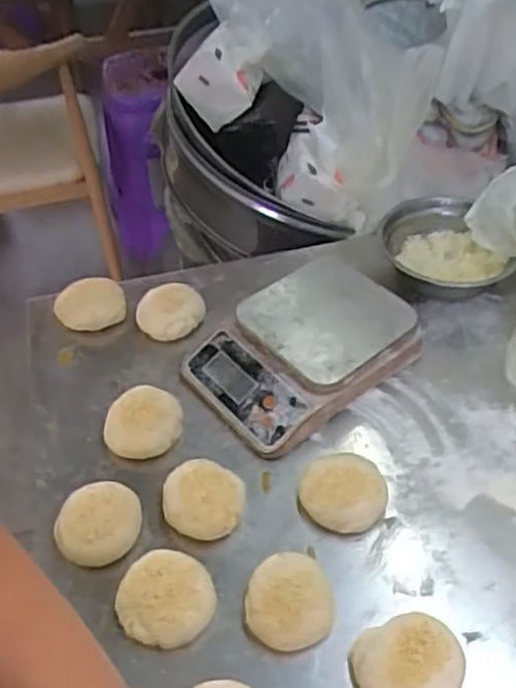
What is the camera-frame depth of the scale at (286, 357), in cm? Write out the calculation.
Opposite edges: (218, 416), (391, 290)
Actual span across the view ≈ 21.9 cm
Span in pixels = √((391 − 218)² + (416 − 290)²) = 214 px
Focal length ≈ 700 px
Distance from the camera = focal length × actual span / span in pixels = 700 × 21.9 / 214 = 71.6 cm
